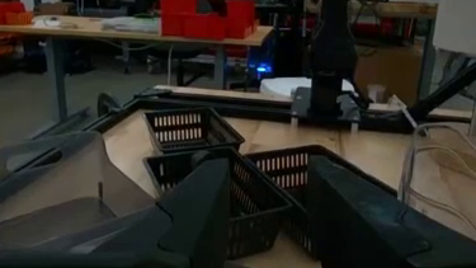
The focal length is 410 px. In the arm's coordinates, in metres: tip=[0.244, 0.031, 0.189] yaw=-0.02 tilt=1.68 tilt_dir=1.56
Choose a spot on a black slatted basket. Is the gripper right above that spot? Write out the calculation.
Black slatted basket: at (281, 164)
Going straight down, the gripper lands: below the image
Gap right in the image ≈ 0.048 m
Gap up in the image ≈ 0.362 m
Image right, in the arm's axes = (cos(yaw), sin(yaw)) = (cos(-0.02), sin(-0.02)) = (1.000, -0.020)
Image up, in the arm's axes = (-sin(yaw), cos(yaw)) = (0.020, 1.000)
Move = gap right × image right + gap up × image up = 0.048 × (1.000, -0.020) + 0.362 × (0.020, 1.000) = (0.055, 0.361) m
New position = tip + move = (0.244, 0.031) + (0.055, 0.361) = (0.299, 0.392) m
Distance to move = √(0.055² + 0.361²) = 0.365 m
Lined up (within 0.02 m)? 0.365 ≥ 0.02, so no
